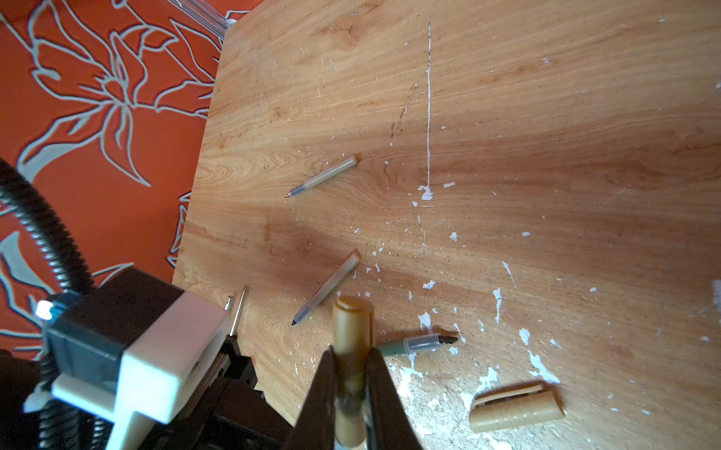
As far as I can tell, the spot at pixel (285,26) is 44.4 cm from the camera.
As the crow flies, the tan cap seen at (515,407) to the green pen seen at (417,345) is 7.0 cm.
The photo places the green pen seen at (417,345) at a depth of 20.7 cm.
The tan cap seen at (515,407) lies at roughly 16.5 cm from the camera.
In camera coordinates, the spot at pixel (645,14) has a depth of 16.4 cm.
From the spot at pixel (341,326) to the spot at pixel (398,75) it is 27.0 cm.
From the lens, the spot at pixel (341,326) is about 8.5 cm away.
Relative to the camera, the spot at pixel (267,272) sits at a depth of 36.3 cm.
